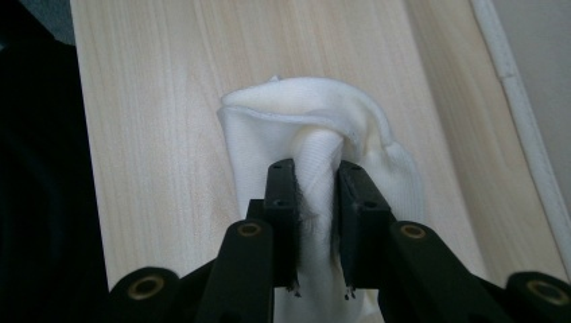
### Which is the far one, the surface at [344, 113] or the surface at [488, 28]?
The surface at [488, 28].

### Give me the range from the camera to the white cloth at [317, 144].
3.7 inches.

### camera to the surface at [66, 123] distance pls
10.1 inches.

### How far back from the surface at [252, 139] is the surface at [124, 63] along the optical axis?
3.0 inches.

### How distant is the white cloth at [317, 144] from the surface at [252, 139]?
1.0 inches.

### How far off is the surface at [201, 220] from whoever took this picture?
6.5 inches.

